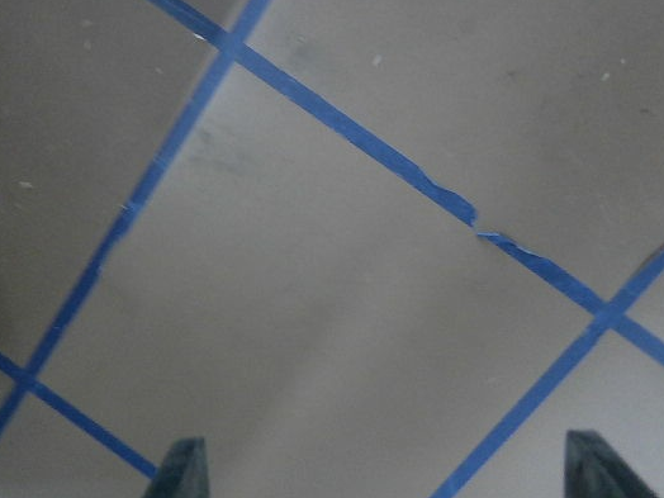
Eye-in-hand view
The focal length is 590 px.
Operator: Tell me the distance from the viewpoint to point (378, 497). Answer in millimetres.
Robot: about 343 millimetres
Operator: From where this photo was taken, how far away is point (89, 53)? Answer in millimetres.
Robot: about 314 millimetres
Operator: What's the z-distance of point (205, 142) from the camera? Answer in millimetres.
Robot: about 314 millimetres
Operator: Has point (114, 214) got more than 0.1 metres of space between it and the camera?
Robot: yes
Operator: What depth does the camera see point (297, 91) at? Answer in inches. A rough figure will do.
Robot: about 12 inches
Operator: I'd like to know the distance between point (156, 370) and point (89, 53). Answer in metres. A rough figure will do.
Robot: about 0.18 metres
